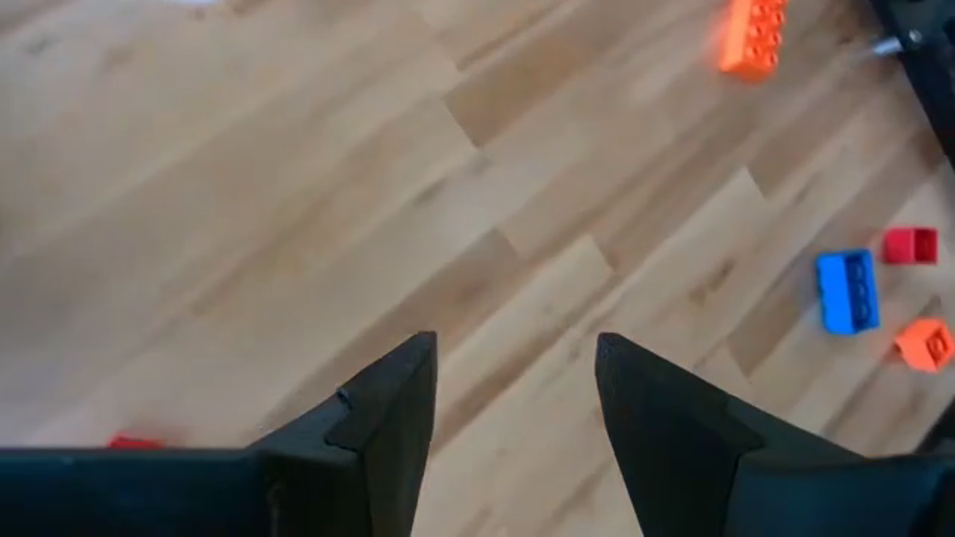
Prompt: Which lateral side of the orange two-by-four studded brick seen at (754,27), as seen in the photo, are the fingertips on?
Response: Left.

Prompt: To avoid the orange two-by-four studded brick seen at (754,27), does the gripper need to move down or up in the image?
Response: Down.

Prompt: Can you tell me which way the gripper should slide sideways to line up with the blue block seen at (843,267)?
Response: Right.

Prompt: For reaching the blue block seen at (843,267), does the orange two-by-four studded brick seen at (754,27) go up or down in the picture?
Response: Down.

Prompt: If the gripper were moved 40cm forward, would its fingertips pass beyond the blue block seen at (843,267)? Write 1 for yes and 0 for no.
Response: 1

